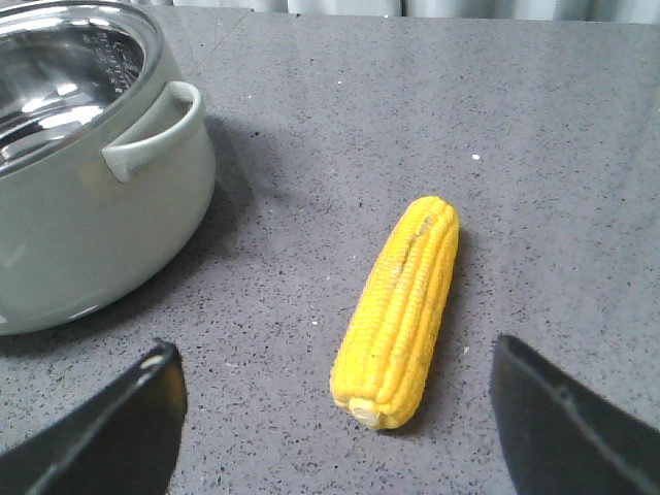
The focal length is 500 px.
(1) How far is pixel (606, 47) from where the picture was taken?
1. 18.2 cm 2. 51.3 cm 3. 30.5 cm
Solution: 2
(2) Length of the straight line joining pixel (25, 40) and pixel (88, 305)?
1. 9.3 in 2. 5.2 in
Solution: 1
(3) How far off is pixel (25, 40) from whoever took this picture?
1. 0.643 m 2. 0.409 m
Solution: 2
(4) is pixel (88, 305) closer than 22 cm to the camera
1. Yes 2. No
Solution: 2
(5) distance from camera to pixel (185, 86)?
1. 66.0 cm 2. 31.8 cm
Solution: 2
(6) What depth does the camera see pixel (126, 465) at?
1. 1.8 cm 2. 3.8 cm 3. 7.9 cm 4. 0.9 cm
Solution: 3
